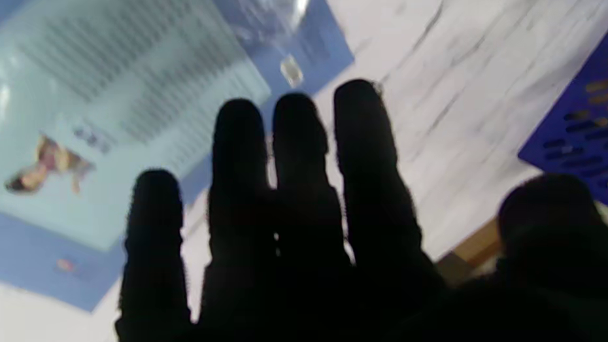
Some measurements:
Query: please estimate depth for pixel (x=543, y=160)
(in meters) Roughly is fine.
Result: 0.52 m.
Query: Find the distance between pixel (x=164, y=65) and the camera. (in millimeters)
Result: 164 mm.
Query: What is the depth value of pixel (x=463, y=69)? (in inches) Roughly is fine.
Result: 14 in.
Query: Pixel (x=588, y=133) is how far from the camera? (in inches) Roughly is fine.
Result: 19 in.
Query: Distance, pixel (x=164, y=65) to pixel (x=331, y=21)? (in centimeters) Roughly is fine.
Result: 11 cm.
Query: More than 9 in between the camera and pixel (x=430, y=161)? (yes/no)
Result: Yes.
